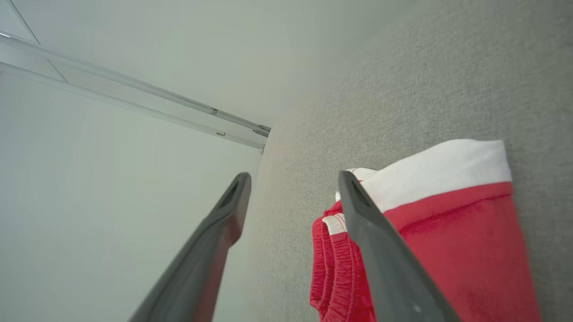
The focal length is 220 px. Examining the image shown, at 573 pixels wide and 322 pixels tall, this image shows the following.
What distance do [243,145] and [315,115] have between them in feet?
2.253

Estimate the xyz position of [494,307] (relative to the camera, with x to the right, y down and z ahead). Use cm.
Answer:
(12.7, 9.0, 12.6)

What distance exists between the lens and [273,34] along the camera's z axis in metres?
0.700

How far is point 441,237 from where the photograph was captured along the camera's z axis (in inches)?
6.38

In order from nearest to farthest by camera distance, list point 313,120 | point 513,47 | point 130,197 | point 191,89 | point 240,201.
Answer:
1. point 240,201
2. point 513,47
3. point 313,120
4. point 130,197
5. point 191,89

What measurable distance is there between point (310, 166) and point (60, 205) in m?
0.878

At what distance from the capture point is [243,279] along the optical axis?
1.622 feet

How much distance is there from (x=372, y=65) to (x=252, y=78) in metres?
0.680

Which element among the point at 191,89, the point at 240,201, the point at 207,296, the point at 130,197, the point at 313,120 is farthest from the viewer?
the point at 191,89

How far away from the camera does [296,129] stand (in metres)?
0.492

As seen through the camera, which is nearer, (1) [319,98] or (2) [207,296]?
(2) [207,296]

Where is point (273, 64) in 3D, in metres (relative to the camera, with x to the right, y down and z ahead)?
(-0.044, -0.360, 0.825)

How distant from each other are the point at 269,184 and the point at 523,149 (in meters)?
0.437

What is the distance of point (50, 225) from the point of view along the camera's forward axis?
2.245 feet

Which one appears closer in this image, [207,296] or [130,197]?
[207,296]

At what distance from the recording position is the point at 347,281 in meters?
0.184

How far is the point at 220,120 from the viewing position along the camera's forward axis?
1236mm

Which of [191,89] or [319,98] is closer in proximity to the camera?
[319,98]

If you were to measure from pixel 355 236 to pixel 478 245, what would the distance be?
4.71 inches

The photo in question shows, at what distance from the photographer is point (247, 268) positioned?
0.492 metres

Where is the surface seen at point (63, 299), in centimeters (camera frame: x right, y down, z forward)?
(-69.9, 44.0, 65.0)

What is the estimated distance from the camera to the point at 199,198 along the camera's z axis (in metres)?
0.913

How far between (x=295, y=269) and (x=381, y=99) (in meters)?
0.269
